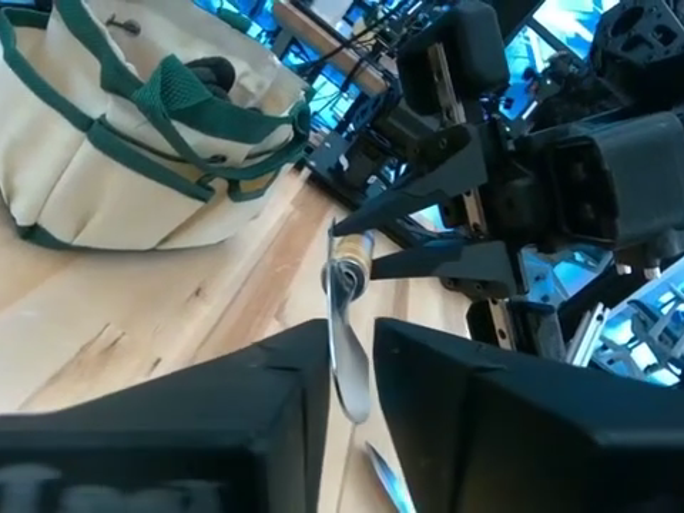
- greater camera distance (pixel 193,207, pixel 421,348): Pixel 193,207.
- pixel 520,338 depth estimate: 246 mm.
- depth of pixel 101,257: 297 mm.
